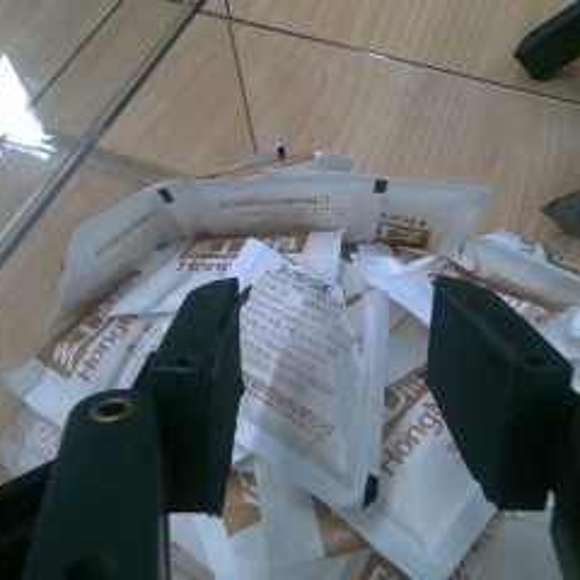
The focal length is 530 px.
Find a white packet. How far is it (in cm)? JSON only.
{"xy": [305, 416], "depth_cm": 12.2}
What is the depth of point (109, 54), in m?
0.15
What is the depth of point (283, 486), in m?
0.13
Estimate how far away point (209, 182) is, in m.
0.16
